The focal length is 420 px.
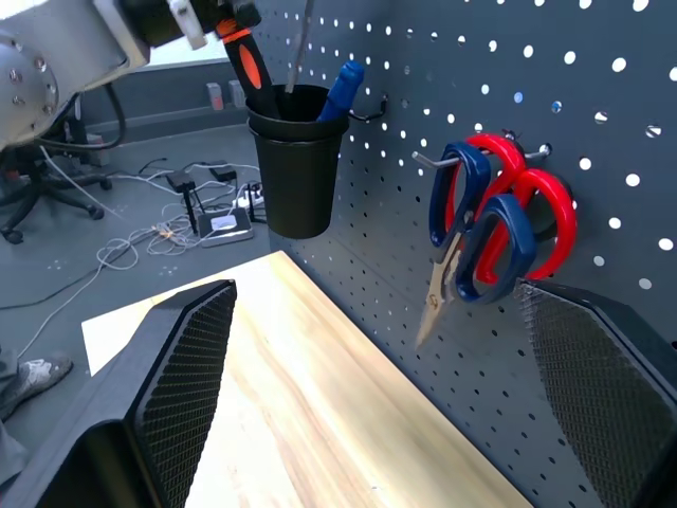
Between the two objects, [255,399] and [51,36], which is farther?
[255,399]

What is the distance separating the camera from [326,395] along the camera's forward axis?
430 millimetres

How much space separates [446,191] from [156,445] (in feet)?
0.725

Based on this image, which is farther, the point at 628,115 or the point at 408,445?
the point at 408,445

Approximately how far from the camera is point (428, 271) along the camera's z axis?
1.158 feet

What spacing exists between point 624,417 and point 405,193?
285mm

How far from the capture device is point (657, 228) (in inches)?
7.38

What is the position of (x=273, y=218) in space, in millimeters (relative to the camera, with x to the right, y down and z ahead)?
(-53, -31, 372)

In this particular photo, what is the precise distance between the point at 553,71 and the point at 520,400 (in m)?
0.233

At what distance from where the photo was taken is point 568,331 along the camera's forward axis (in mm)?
84

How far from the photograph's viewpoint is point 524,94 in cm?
22.4

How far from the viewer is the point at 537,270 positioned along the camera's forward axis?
0.752 ft

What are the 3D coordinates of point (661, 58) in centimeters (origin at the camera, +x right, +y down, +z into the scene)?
(13.4, -7.9, 16.7)

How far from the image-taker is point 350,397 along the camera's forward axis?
0.426 meters

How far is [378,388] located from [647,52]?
0.355 m

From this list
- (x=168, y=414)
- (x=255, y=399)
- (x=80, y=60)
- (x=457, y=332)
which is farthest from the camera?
(x=255, y=399)

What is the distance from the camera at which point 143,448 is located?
60 mm

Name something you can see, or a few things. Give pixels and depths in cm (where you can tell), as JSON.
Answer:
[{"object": "power strip", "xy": [250, 199]}, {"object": "scissors", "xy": [493, 232], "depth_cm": 21.9}]
